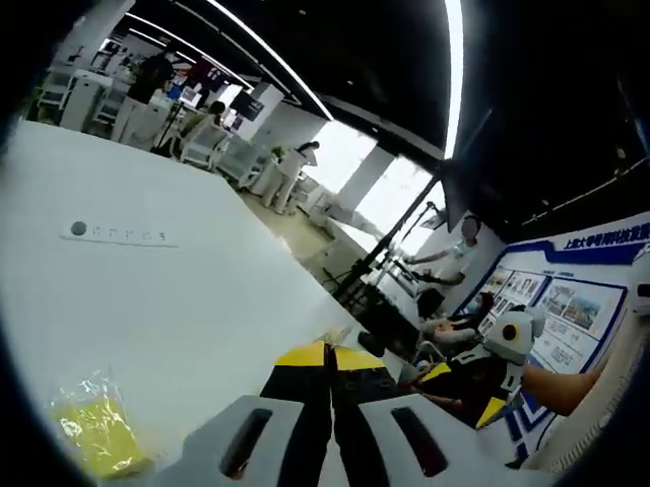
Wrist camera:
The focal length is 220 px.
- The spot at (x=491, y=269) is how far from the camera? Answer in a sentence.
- The distance between the lens and the spot at (x=491, y=269) is 3.44 m.
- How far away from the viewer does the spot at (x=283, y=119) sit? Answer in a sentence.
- In camera coordinates, the spot at (x=283, y=119) has a depth of 5.74 m.
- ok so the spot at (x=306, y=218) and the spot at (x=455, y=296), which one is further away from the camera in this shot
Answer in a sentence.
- Of the spot at (x=306, y=218) and the spot at (x=455, y=296), the one farther from the camera is the spot at (x=306, y=218).
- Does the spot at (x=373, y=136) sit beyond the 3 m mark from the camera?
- Yes
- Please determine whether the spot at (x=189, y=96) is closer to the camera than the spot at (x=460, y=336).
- No
